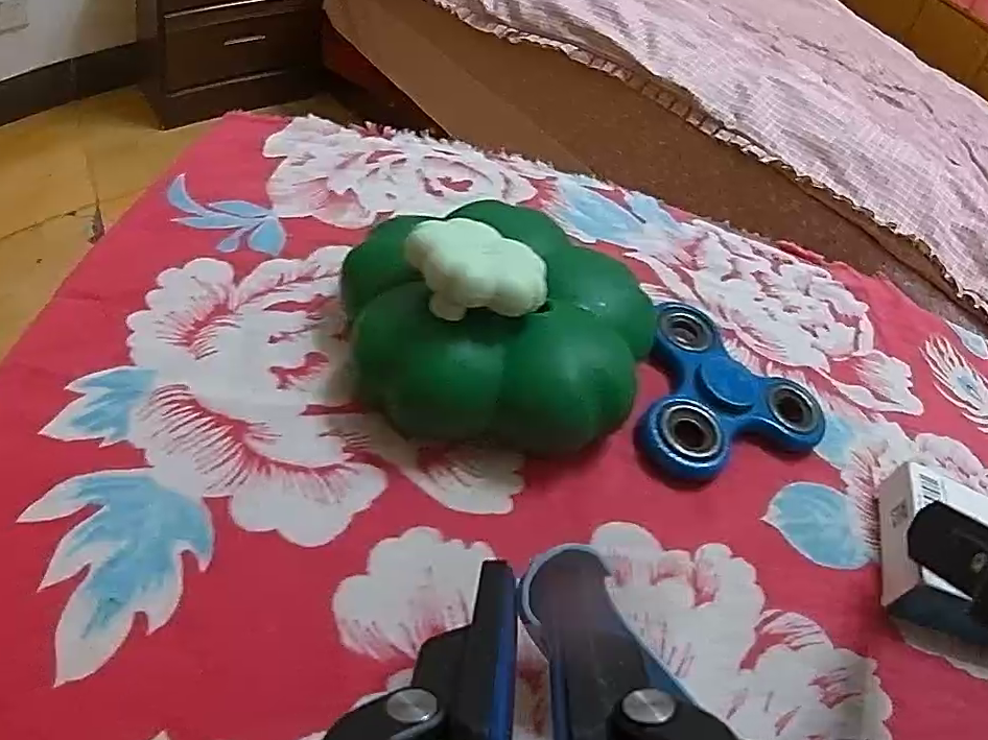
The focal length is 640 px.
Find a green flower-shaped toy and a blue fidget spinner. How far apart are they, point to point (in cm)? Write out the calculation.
Green flower-shaped toy: at (485, 327), depth ≈ 16.2 cm
Blue fidget spinner: at (716, 402), depth ≈ 19.5 cm
Gap across the image ≈ 7.1 cm
Depth gap = 19.5 − 16.2 = 3.3 cm
Straight-line distance = √(gap across the image² + depth gap²) = √(7.1² + 3.3²) = 7.8 cm
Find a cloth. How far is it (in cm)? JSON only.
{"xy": [166, 544], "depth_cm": 13.2}
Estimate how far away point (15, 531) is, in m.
0.119
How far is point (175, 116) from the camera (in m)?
1.169
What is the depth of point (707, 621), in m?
0.155
